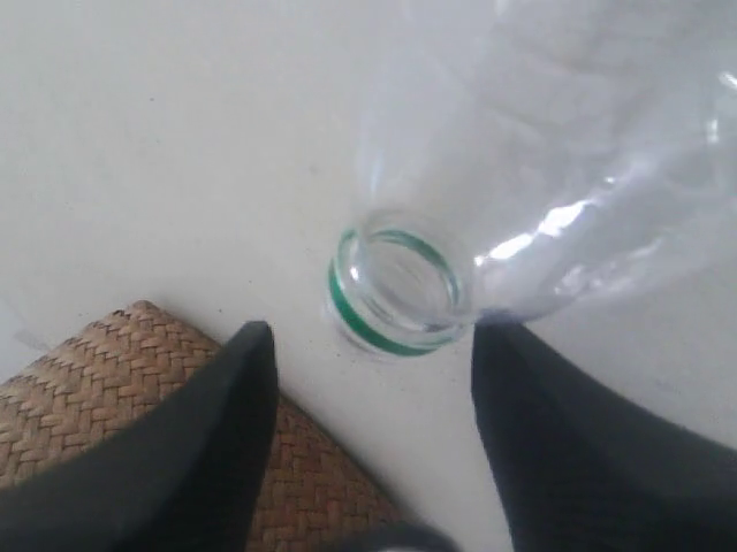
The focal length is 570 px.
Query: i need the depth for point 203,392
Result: 9.5cm.
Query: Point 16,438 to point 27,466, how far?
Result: 1.4cm.
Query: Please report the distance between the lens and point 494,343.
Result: 11.9cm.
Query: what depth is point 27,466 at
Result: 18.4cm.
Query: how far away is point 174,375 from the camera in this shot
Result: 21.9cm.
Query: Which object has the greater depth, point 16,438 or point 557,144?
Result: Point 16,438.
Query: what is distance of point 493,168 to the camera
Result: 13.6cm.
